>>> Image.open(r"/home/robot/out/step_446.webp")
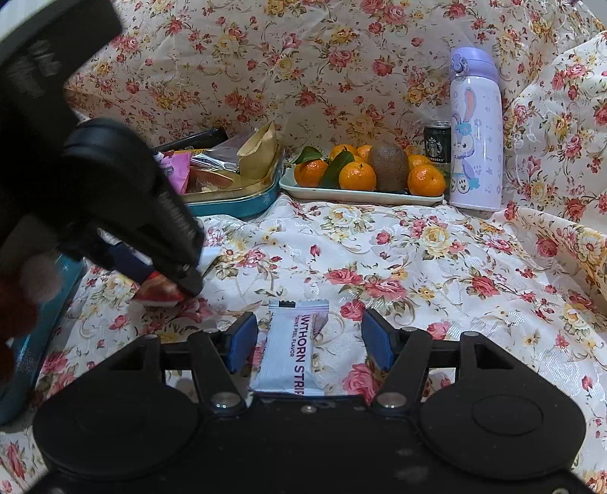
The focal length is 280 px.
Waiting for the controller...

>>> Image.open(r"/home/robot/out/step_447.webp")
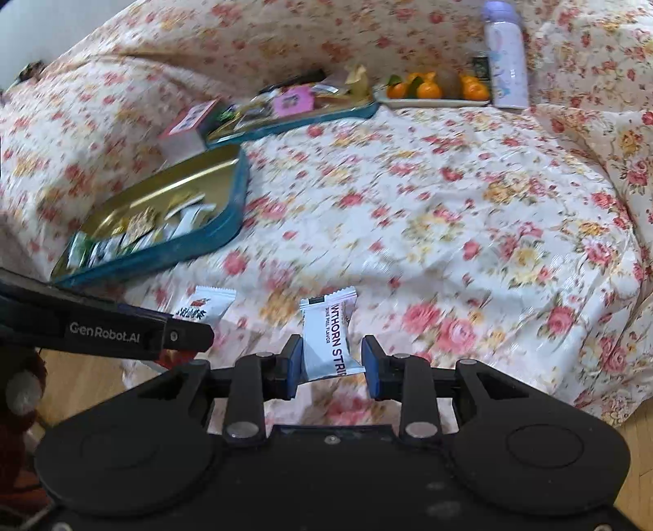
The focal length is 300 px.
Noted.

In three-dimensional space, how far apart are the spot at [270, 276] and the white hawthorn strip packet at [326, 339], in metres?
Close to 0.126 m.

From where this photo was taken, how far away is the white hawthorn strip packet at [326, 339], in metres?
0.144 m, roughly.

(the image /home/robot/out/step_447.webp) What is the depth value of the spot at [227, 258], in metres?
0.274 m from the camera.

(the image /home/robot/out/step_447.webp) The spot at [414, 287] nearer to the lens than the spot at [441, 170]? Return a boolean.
true

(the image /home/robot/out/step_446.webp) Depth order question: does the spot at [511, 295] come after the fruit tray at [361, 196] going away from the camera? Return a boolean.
false

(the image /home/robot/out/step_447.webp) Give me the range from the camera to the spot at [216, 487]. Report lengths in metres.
Estimated at 0.039 m.

